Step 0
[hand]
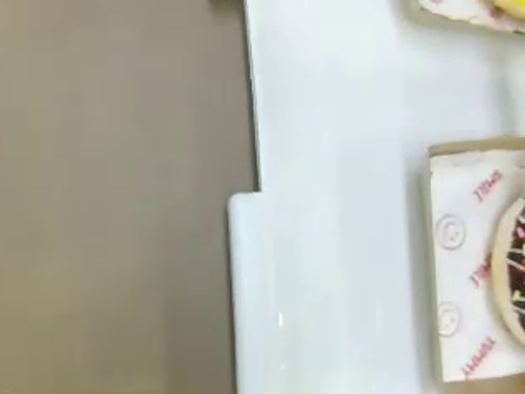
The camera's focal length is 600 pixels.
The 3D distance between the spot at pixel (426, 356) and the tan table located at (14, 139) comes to 23.8cm.
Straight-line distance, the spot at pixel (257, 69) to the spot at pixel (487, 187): 13.9cm.
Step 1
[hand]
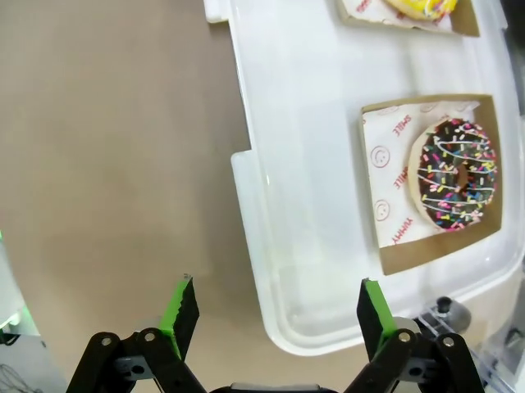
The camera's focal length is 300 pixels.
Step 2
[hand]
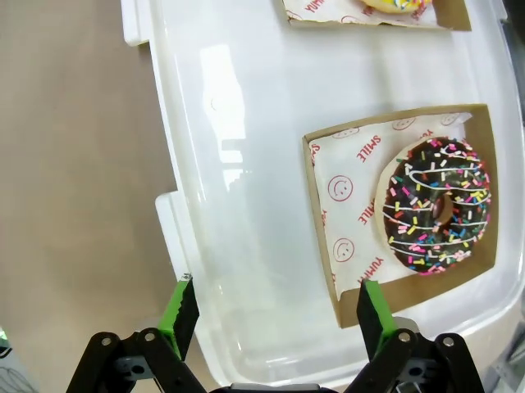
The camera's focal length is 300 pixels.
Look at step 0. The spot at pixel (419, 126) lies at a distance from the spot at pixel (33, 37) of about 20.5cm.
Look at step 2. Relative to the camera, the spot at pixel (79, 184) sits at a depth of 19.6cm.
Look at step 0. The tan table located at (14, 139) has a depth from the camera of 27.9cm.
